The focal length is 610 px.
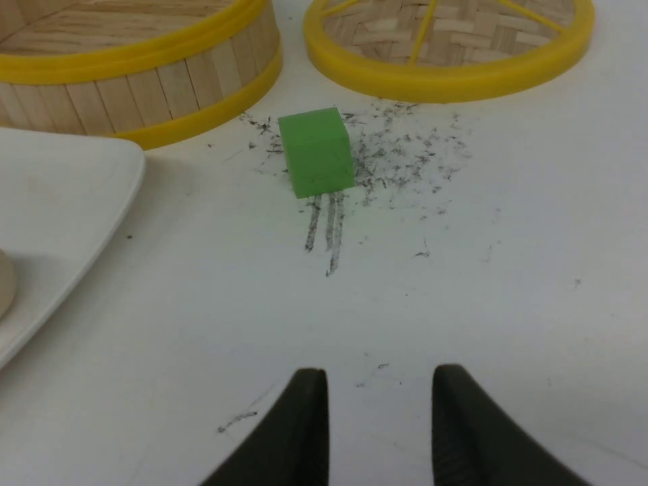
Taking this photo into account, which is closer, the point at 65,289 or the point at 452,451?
the point at 452,451

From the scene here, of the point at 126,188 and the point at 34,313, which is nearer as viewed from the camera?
the point at 34,313

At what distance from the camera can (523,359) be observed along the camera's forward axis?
9.96 inches

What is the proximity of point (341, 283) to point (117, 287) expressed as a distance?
11.3 centimetres

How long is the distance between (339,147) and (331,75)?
131 millimetres

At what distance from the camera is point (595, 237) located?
300mm

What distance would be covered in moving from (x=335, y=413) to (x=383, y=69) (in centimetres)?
25.5

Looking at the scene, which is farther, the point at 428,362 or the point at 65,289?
the point at 65,289

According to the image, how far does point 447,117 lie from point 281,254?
156 millimetres

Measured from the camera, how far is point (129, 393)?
26.5cm

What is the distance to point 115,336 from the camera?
0.950 feet

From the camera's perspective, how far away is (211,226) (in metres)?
0.342

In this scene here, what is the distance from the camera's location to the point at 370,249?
313mm

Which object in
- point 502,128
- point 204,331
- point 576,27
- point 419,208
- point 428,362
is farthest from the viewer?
point 576,27

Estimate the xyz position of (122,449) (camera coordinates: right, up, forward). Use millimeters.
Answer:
(-79, -81, 245)

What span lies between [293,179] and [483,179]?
10.7 centimetres

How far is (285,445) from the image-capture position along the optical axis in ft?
0.281

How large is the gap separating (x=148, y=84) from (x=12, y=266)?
0.456 ft

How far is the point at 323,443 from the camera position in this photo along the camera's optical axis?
107 millimetres

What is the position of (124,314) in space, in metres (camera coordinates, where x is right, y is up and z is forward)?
(-0.096, -0.035, 0.299)

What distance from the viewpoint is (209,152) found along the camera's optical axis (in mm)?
398

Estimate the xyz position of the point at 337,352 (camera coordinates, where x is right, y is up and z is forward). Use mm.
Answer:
(6, -48, 267)

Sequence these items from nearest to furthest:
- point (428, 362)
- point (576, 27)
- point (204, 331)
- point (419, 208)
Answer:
point (428, 362), point (204, 331), point (419, 208), point (576, 27)
